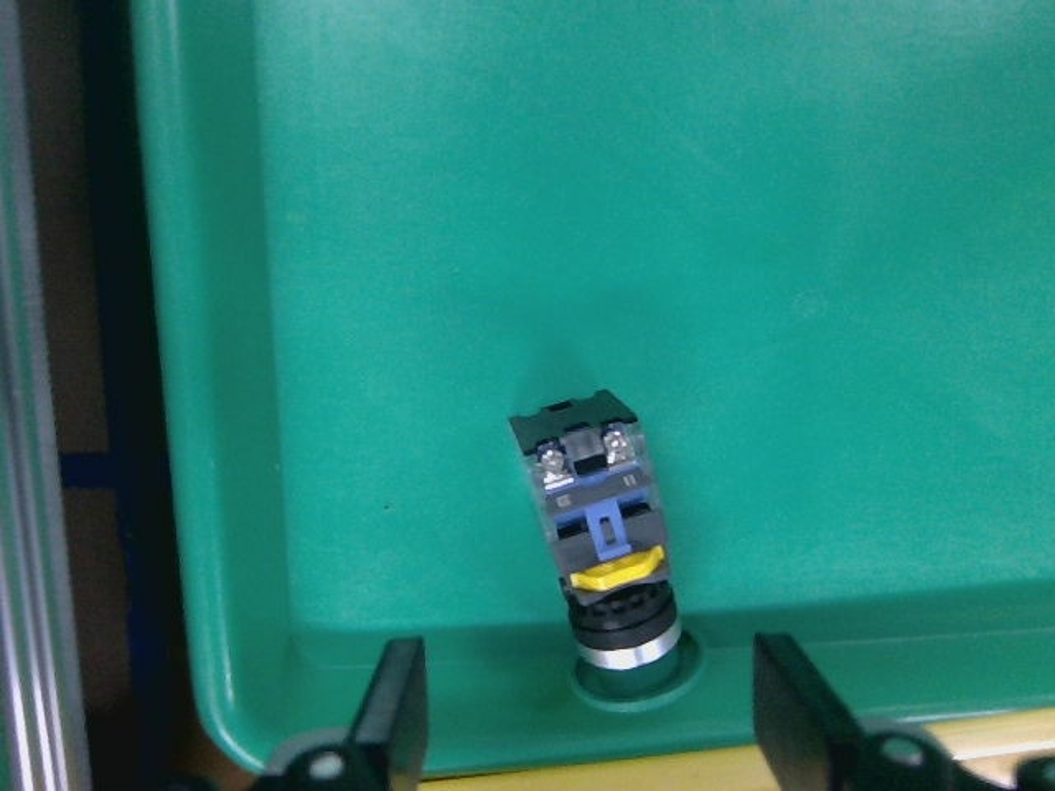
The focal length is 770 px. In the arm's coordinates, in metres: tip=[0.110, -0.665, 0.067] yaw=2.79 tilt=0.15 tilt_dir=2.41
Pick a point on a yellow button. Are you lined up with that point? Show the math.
Yellow button: pixel (632, 567)
Spot straight below the gripper: (540, 554)
Error right in the image ~ 0.018 m
Error up in the image ~ 0.009 m
Image right, in the arm's axes = (cos(yaw), sin(yaw)) = (cos(2.79), sin(2.79)) = (-0.939, 0.344)
Image up, in the arm's axes = (-sin(yaw), cos(yaw)) = (-0.344, -0.939)
Move = error right * image right + error up * image up = 0.018 * (-0.939, 0.344) + 0.009 * (-0.344, -0.939) = (-0.020, -0.002) m
Target = tip + move = (0.110, -0.665) + (-0.020, -0.002) = (0.090, -0.667) m
Distance to move = sqrt((-0.020)**2 + (-0.002)**2) = 0.02010 m
Lined up (within 0.02 m)? 0.02010 >= 0.02, so no
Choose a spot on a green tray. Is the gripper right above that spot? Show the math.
Green tray: pixel (440, 218)
Spot straight below the gripper: (540, 554)
Error right in the image ~ -0.025 m
Error up in the image ~ 0.097 m
Image right, in the arm's axes = (cos(yaw), sin(yaw)) = (cos(2.79), sin(2.79)) = (-0.939, 0.344)
Image up, in the arm's axes = (-sin(yaw), cos(yaw)) = (-0.344, -0.939)
Move = error right * image right + error up * image up = -0.025 * (-0.939, 0.344) + 0.097 * (-0.344, -0.939) = (-0.010, -0.100) m
Target = tip + move = (0.110, -0.665) + (-0.010, -0.100) = (0.100, -0.765) m
Distance to move = sqrt((-0.010)**2 + (-0.100)**2) = 0.100 m
Lined up (within 0.02 m)? 0.100 >= 0.02, so no
